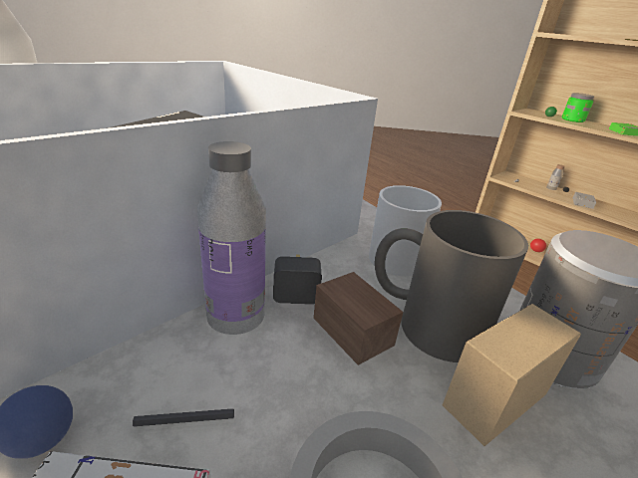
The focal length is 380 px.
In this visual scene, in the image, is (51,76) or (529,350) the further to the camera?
(51,76)

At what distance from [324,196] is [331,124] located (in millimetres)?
78

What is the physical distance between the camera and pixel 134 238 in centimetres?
28.3

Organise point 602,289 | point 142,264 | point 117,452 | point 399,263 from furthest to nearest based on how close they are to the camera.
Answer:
1. point 399,263
2. point 142,264
3. point 602,289
4. point 117,452

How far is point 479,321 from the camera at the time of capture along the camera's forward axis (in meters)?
0.30

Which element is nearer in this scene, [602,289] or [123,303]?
[602,289]

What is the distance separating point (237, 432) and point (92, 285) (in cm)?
14.6

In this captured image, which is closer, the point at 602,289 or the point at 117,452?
the point at 117,452

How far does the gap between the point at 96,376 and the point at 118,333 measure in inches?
1.41

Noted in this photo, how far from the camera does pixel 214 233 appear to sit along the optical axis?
28.1 cm

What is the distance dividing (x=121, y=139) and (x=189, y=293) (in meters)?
0.15

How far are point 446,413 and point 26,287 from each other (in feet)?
0.98

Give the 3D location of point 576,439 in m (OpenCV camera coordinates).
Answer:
(0.182, 0.142, 0.270)

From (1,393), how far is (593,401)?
43.4cm

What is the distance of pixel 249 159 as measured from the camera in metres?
0.27

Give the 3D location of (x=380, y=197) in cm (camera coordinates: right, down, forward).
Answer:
(6.6, -4.4, 41.1)

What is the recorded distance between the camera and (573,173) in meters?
1.69

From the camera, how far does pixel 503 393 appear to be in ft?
0.78

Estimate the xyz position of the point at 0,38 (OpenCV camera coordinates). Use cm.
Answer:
(-37.2, -23.4, 44.6)

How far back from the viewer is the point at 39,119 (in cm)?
45.3

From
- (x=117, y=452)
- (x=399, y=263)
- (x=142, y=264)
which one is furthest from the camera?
(x=399, y=263)

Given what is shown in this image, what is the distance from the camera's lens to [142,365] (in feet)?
0.96

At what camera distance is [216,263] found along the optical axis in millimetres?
294
